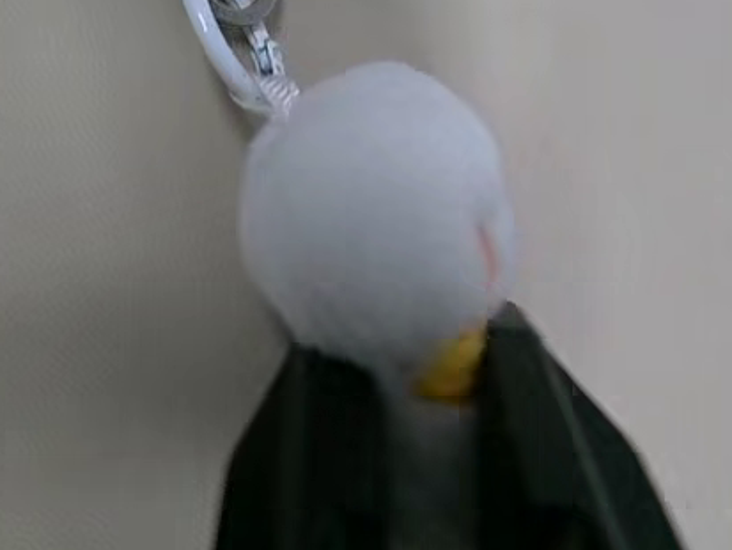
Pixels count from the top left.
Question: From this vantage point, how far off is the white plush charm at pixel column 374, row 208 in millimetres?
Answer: 72 mm

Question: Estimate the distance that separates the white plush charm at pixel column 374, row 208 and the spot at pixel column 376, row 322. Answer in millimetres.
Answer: 12 mm

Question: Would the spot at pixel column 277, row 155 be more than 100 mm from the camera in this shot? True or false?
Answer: False

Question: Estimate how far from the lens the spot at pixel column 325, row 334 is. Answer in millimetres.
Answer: 74 mm

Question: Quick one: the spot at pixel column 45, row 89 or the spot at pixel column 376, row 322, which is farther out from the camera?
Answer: The spot at pixel column 45, row 89

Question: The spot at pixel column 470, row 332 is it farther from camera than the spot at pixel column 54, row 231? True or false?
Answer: False

